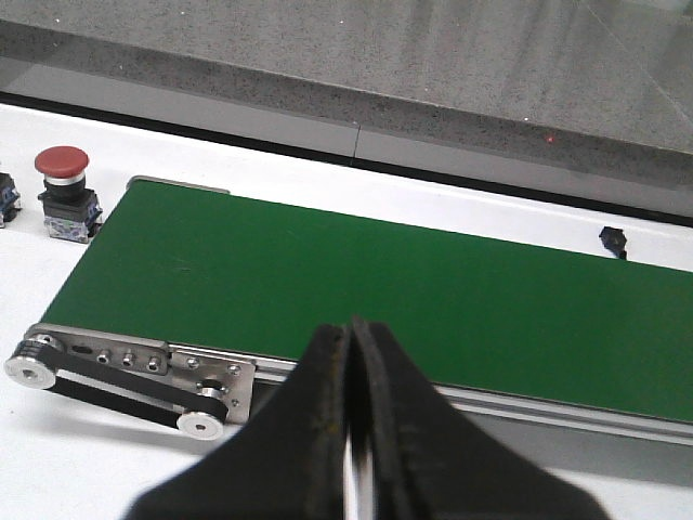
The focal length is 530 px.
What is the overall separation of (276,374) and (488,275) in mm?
178

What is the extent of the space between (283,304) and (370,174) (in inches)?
11.58

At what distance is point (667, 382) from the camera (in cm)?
35.2

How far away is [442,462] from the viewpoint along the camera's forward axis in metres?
0.06

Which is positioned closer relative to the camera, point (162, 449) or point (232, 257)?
point (162, 449)

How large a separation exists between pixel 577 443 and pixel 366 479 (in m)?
0.36

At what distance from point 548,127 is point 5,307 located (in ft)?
1.71

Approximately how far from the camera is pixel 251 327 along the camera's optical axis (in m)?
0.33

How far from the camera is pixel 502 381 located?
1.090ft

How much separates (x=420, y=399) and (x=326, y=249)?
0.32m

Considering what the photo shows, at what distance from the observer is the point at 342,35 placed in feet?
2.17

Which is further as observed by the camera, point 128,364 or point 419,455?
point 128,364

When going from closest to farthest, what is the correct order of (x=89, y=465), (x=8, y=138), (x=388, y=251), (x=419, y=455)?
(x=419, y=455) < (x=89, y=465) < (x=388, y=251) < (x=8, y=138)

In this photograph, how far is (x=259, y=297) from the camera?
0.35 meters

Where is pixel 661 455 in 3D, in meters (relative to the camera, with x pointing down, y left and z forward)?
(0.161, -0.230, 0.392)

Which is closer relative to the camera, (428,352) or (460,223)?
(428,352)

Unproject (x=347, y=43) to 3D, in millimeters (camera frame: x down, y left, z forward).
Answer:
(-231, 1, 642)

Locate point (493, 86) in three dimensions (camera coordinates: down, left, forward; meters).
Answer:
(-0.173, -0.169, 0.617)

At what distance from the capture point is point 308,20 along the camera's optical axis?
682 millimetres

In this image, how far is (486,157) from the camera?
1.959 feet

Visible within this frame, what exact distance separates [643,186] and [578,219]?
0.08m

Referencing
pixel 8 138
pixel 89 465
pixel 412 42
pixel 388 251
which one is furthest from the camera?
pixel 412 42

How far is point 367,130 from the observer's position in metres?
0.59
